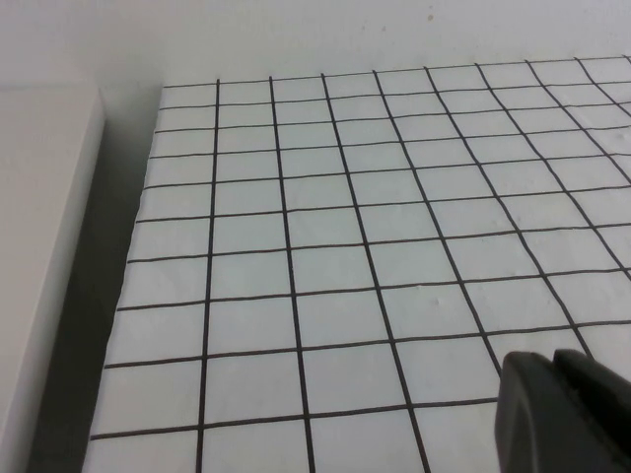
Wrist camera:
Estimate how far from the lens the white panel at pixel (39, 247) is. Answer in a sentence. The white panel at pixel (39, 247) is at a depth of 15.5 inches.
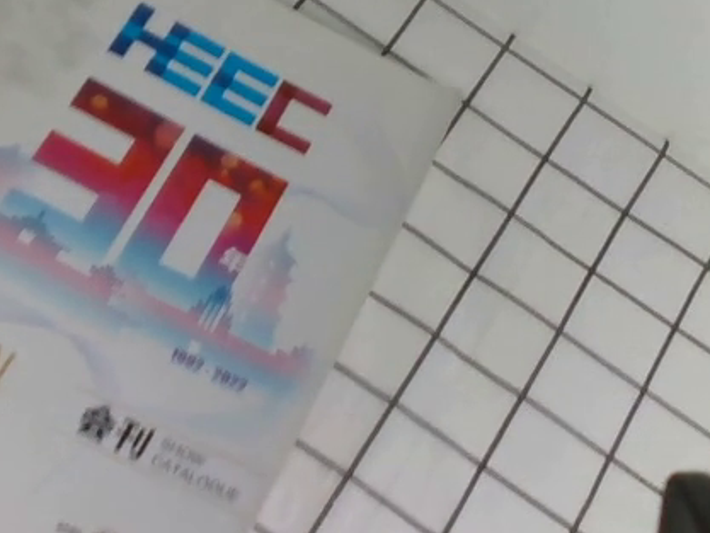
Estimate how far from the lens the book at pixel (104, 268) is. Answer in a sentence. The book at pixel (104, 268) is at a depth of 16.9 inches.
